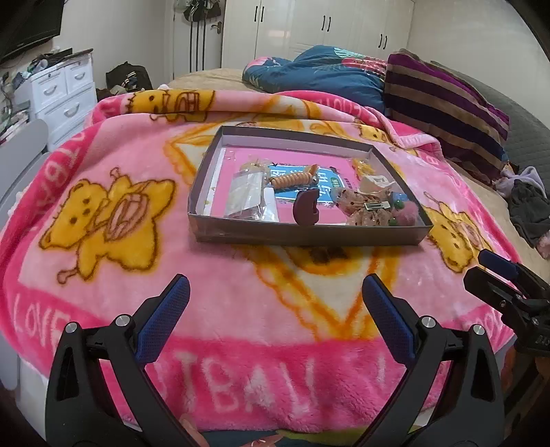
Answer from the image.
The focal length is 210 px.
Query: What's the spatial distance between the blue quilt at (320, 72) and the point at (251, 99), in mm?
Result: approx. 326 millimetres
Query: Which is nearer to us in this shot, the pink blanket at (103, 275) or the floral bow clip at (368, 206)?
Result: the pink blanket
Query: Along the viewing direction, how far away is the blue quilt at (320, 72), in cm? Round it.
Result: approx. 58 centimetres
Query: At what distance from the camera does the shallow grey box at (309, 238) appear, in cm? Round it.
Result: approx. 21 centimetres
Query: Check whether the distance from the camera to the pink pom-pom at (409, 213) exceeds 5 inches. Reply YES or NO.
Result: YES
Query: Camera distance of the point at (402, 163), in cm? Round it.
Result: approx. 42 centimetres
